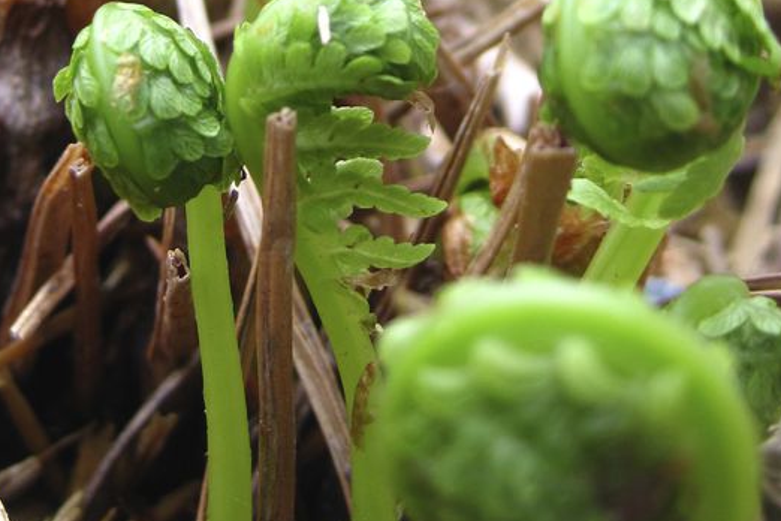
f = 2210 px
Query: How far is the green coiled tip @ (545, 424) from me, looking through this camera in mm? Answer in JSON.
Result: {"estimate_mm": 168}
